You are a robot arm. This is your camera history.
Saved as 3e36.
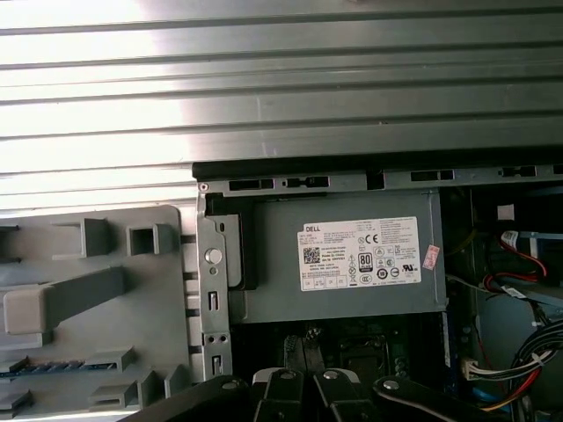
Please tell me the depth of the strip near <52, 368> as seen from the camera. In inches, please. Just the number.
13.9
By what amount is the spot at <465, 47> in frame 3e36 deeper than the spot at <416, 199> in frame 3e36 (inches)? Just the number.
6.5
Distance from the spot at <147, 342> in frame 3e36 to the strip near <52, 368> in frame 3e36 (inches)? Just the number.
3.8
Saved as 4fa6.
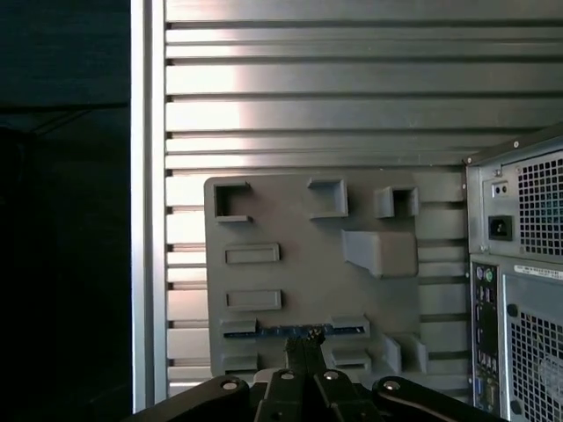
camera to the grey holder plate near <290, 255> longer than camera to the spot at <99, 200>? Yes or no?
no
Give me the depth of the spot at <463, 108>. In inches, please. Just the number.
14.7
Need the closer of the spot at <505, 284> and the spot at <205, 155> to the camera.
spot at <505, 284>
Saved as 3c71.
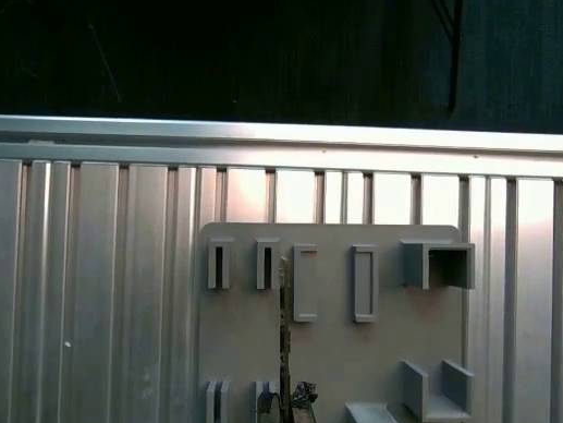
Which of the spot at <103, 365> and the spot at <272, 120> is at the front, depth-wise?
spot at <103, 365>
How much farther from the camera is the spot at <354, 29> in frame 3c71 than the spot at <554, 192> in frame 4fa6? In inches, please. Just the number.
37.0
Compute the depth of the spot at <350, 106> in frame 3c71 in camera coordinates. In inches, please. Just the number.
46.6
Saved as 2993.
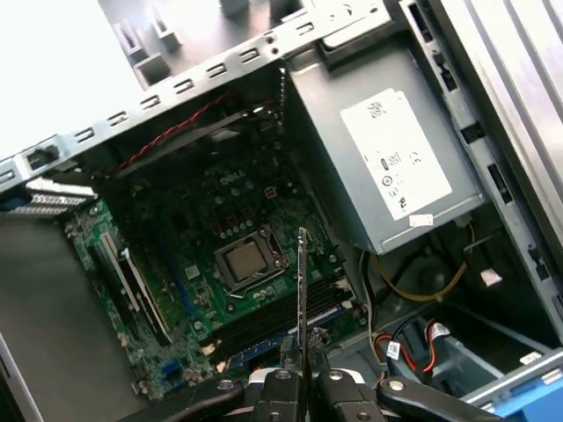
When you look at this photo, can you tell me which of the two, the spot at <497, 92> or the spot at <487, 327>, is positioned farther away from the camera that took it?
spot at <487, 327>
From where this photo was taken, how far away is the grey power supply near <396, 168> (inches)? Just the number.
8.8
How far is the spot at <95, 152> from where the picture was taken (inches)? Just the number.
8.4
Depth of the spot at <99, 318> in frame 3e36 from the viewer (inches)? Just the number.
14.4
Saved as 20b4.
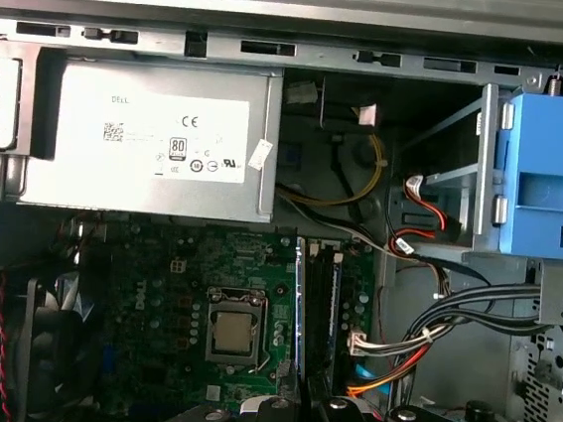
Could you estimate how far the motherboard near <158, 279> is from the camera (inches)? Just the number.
13.4
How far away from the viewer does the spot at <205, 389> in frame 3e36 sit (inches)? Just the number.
3.9
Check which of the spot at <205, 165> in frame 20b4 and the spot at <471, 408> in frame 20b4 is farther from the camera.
spot at <471, 408> in frame 20b4
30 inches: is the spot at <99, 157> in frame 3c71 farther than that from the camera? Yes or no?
no
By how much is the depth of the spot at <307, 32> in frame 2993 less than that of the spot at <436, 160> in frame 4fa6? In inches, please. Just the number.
6.3
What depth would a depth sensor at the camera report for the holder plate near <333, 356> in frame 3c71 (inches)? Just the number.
13.3
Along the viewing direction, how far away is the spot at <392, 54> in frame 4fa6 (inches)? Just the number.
14.8
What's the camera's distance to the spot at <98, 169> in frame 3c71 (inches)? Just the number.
13.4
